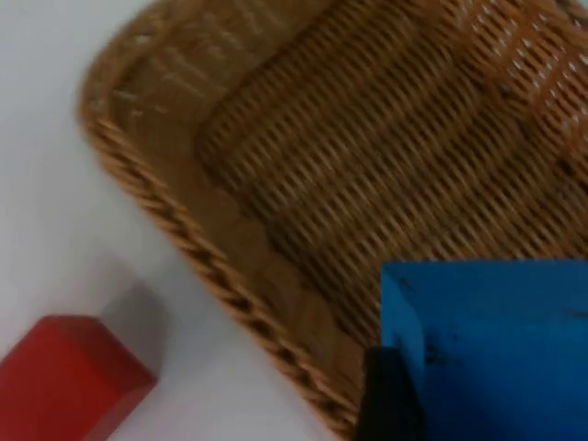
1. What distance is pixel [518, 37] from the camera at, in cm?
That's 24.9 cm.
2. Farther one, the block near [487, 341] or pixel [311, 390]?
Pixel [311, 390] is further.
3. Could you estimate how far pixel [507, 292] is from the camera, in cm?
About 11.1 cm.
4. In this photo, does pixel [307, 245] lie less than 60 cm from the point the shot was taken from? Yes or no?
Yes.
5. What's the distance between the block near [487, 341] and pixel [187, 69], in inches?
roughly 8.1 in
